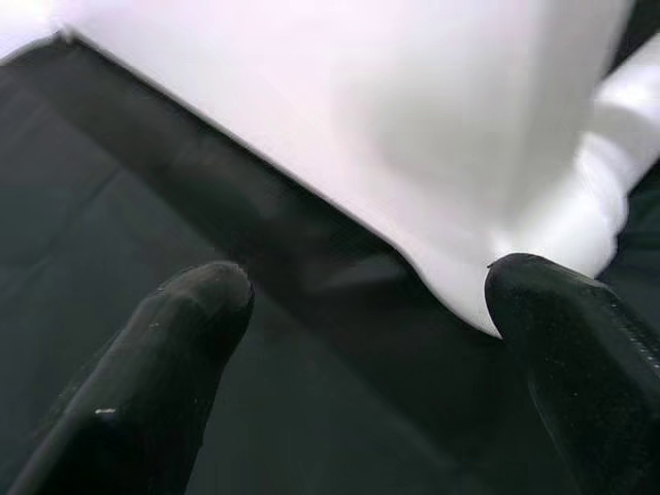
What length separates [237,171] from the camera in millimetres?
223

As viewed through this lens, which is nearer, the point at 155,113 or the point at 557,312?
the point at 557,312

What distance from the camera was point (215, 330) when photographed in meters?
0.08

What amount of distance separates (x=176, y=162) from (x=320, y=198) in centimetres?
10.0

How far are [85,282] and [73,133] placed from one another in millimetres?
143

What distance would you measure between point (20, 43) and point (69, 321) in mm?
354

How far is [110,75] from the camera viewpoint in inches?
12.98

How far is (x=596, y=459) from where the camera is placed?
0.06 m

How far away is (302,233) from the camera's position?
0.19 meters

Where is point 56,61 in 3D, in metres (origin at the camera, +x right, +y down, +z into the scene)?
(-0.250, -0.166, 0.374)

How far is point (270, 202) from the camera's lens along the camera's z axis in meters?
0.20

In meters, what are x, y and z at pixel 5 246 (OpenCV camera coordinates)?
(-0.187, 0.001, 0.237)

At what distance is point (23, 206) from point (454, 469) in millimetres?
278

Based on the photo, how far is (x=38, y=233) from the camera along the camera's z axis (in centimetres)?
23.6

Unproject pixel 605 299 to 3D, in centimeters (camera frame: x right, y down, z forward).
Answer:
(4.6, 0.9, 7.1)

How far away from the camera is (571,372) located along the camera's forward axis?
2.70 inches

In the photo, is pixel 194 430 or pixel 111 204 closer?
pixel 194 430

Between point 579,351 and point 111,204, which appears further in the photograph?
point 111,204

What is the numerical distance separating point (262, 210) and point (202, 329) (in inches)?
5.23

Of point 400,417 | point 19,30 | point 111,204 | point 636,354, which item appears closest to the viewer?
point 636,354

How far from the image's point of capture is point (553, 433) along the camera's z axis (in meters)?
0.07

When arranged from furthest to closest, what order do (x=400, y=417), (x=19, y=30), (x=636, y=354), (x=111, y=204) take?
(x=19, y=30)
(x=111, y=204)
(x=400, y=417)
(x=636, y=354)

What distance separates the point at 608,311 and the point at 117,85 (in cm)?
35.3
